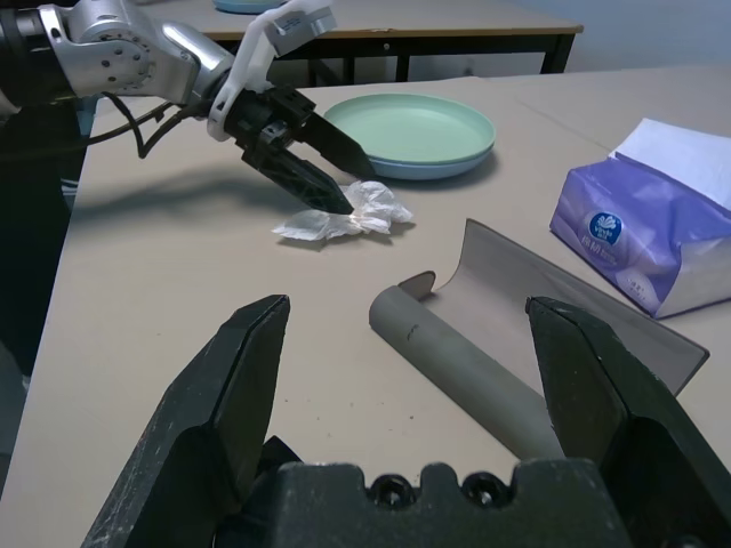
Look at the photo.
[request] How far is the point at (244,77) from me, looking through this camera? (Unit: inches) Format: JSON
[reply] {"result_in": 12.9}
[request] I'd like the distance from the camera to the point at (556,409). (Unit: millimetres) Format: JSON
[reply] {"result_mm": 103}
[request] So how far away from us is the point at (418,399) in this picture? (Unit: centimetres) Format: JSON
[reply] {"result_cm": 24.1}
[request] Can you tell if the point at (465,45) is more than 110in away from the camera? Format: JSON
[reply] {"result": false}
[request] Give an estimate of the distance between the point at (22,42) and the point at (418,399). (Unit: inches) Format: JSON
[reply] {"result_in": 12.8}
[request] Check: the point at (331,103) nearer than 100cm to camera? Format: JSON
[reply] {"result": true}
